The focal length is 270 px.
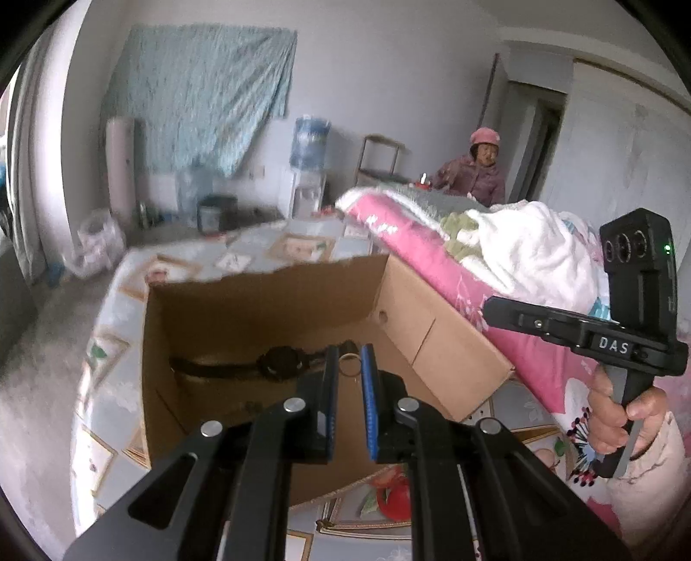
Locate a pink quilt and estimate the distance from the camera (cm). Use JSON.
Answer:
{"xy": [432, 268], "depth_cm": 54.8}

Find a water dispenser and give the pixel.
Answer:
(309,173)

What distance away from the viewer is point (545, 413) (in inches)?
11.06

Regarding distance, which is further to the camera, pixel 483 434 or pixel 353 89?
pixel 353 89

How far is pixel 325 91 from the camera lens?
1534mm

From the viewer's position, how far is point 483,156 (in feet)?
4.54

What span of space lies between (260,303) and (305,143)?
1.63 meters

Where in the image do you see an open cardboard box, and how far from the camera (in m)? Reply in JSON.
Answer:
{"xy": [259, 302], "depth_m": 0.287}

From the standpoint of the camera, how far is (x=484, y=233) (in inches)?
22.15

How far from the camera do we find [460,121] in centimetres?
209.8

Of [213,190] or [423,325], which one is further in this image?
[213,190]

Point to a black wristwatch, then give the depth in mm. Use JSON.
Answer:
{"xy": [281, 364], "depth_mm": 291}

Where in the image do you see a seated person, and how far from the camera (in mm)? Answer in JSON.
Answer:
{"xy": [480, 173], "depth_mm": 1460}

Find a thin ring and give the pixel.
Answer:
(350, 374)

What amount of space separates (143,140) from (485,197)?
7.599ft

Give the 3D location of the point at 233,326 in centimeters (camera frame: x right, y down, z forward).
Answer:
(-13.0, 4.2, 28.6)

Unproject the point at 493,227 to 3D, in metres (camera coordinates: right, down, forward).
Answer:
(0.362, -0.157, 0.569)

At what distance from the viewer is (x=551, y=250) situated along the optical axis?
49.4 cm

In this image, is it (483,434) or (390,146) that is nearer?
(483,434)

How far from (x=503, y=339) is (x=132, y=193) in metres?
2.00

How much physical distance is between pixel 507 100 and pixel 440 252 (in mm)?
3127

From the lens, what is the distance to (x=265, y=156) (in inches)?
66.35

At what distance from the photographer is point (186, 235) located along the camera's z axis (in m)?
1.41
